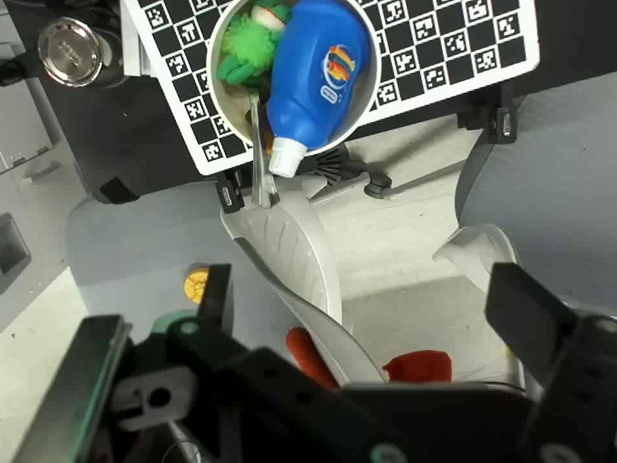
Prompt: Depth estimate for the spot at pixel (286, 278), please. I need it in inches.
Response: 24.6 in

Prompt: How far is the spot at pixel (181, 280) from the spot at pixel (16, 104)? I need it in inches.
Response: 21.1 in

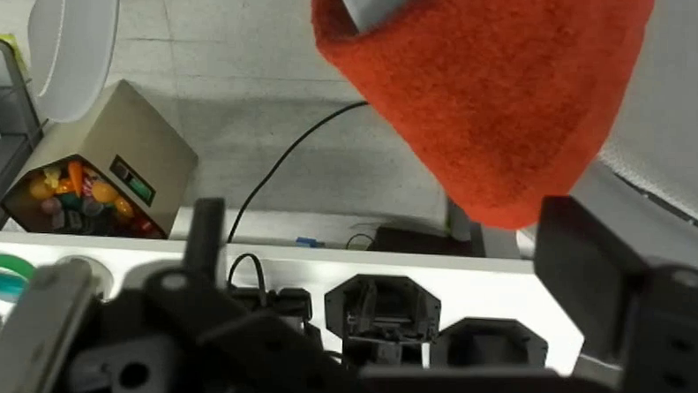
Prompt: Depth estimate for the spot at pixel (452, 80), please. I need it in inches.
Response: 10.1 in

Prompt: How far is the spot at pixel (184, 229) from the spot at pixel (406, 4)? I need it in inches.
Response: 59.9 in

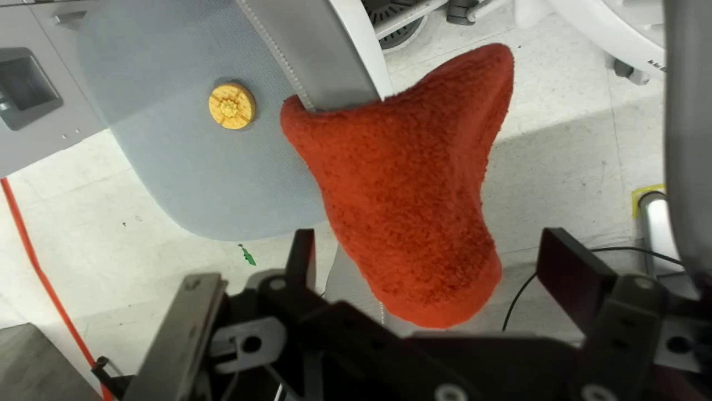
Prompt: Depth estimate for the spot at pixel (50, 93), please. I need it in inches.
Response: 30.2 in

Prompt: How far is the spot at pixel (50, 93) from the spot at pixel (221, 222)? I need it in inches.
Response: 15.6 in

